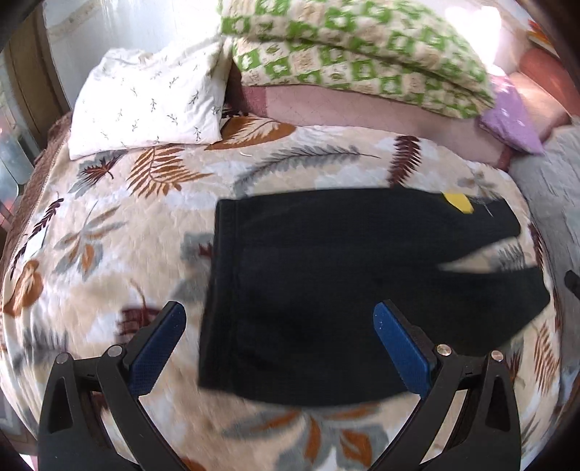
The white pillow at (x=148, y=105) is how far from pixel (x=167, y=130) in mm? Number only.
67
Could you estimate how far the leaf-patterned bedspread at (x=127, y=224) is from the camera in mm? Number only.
266
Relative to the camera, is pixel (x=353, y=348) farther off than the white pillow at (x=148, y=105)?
No.
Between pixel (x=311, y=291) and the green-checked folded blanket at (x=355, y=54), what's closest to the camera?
pixel (x=311, y=291)
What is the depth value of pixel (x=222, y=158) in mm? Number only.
348
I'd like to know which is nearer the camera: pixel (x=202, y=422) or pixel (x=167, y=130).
pixel (x=202, y=422)
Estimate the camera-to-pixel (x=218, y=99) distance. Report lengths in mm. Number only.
350
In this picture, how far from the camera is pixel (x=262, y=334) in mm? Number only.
182
